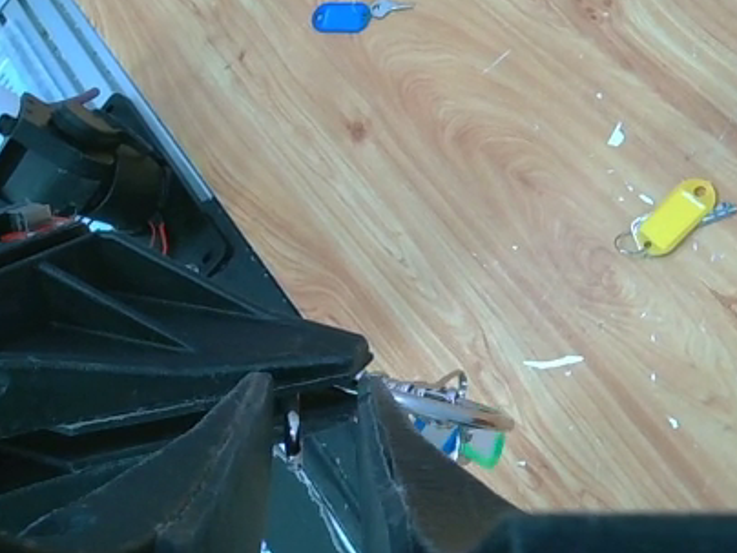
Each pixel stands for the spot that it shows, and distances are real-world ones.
Measured point to point, point (x=400, y=241) and point (x=694, y=79) are 7.8in apart.
distance from point (x=498, y=407) to point (x=553, y=267) is roughly 3.6in
Judging by eye, point (x=124, y=245) is 7.1in from the camera.
